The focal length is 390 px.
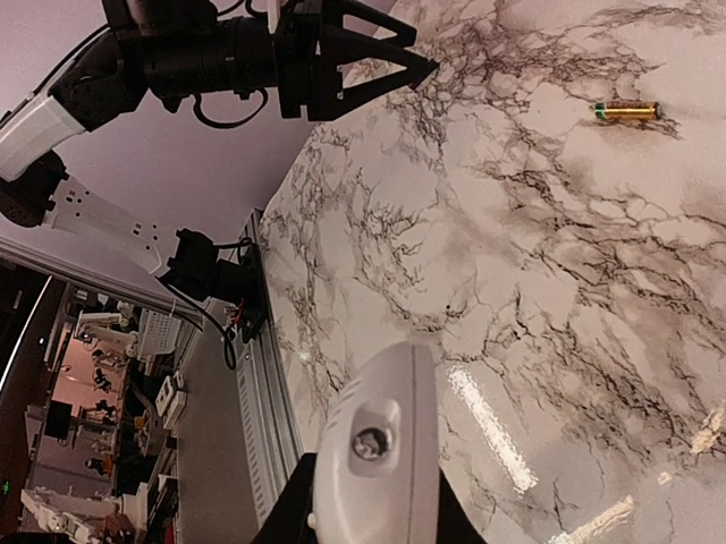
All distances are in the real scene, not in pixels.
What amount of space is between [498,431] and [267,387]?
1.069 ft

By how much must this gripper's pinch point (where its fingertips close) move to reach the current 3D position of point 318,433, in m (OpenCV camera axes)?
(-0.036, 0.102, 0.248)

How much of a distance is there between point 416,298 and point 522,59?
0.22 meters

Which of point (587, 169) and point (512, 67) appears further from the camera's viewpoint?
point (512, 67)

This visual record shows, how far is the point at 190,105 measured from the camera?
613 millimetres

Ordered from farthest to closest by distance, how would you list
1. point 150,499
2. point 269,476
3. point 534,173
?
point 150,499 → point 269,476 → point 534,173

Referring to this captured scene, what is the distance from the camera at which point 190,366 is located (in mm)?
849

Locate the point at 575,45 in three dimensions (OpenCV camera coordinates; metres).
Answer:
(0.166, -0.167, 0.227)

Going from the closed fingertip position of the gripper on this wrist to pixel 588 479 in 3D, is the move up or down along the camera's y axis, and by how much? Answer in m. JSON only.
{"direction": "down", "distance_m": 0.050}

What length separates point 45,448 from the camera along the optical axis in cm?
238.2

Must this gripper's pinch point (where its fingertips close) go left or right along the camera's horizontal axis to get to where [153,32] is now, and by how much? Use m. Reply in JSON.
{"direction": "left", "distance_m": 0.139}

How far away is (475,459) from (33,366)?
4.88m

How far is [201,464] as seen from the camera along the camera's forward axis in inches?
23.30

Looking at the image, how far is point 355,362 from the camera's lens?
1.092ft

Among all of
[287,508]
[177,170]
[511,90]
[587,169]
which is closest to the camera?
[287,508]

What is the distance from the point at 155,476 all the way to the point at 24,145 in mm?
835

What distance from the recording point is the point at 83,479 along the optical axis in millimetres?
2580

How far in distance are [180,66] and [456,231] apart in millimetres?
234

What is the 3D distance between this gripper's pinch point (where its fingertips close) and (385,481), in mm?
48

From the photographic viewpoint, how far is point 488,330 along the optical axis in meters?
0.23

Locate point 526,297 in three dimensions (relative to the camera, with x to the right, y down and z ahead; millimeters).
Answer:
(101, 17, 214)

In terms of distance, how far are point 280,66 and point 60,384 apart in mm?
4045

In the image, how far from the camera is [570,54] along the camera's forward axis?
231 mm

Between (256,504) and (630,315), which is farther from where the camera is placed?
(256,504)

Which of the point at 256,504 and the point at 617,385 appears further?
the point at 256,504

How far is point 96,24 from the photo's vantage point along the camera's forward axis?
47.7cm

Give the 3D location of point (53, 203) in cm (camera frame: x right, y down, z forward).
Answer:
(-37.2, -8.1, 38.1)
